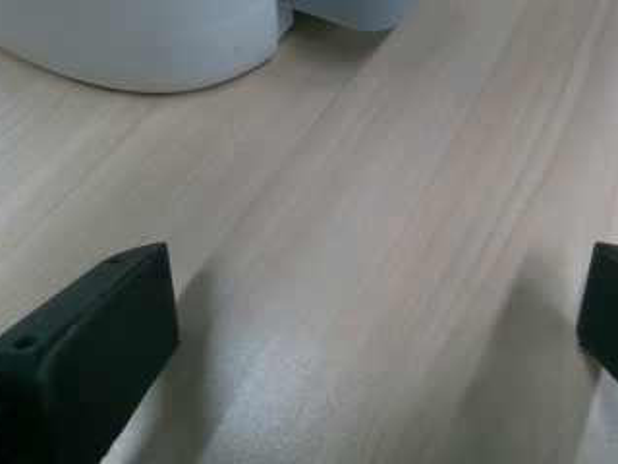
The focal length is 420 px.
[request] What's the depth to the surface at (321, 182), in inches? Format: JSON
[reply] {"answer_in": 4.8}
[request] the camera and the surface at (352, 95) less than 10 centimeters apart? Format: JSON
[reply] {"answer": false}
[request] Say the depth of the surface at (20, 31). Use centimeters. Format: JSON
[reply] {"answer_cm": 13.1}
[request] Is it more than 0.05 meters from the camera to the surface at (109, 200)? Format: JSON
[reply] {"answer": true}
